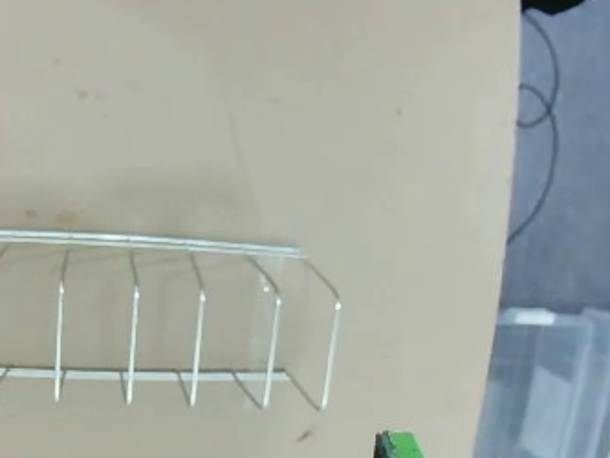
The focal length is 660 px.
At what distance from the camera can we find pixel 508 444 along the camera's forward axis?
155.9 cm

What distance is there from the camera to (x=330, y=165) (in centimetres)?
44.4

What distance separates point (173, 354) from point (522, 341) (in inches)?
48.99

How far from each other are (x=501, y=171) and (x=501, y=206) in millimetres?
25

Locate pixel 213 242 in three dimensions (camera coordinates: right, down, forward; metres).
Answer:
(-0.058, 0.009, 0.425)

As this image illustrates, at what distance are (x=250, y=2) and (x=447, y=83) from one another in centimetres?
14.8

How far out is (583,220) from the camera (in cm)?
157.6

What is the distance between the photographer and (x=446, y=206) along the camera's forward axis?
471mm

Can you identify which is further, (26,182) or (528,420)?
(528,420)

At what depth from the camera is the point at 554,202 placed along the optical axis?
1.545 metres

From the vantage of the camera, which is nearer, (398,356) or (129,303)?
(129,303)

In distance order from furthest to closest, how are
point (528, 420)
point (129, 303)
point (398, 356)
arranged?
1. point (528, 420)
2. point (398, 356)
3. point (129, 303)

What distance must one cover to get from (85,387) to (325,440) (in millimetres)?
176

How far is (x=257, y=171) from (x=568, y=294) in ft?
4.460

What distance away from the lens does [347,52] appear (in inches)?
17.29

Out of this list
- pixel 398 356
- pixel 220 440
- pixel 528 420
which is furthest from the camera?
pixel 528 420

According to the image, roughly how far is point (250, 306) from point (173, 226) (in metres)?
0.074

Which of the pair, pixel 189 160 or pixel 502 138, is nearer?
pixel 189 160

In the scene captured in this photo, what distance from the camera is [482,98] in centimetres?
47.1

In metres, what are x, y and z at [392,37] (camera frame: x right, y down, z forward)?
(0.063, -0.132, 0.447)

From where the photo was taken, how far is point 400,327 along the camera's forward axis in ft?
1.548

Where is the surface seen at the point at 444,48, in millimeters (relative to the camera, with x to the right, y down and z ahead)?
(101, -128, 458)

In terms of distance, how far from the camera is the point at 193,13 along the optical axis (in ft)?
1.342
